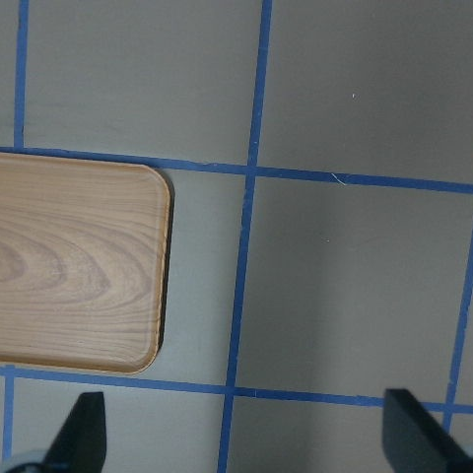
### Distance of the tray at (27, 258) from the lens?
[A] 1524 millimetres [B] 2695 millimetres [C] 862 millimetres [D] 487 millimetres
[D]

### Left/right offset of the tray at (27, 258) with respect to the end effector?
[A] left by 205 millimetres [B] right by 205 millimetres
[A]

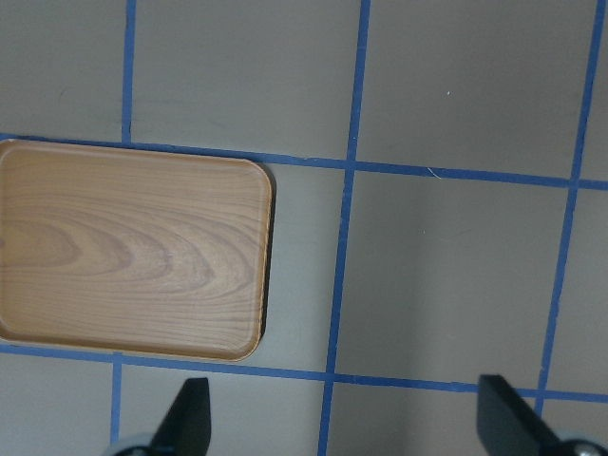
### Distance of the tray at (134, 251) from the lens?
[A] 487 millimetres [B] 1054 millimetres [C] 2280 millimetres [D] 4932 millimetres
[A]

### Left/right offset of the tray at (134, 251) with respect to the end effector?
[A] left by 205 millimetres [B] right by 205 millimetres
[A]

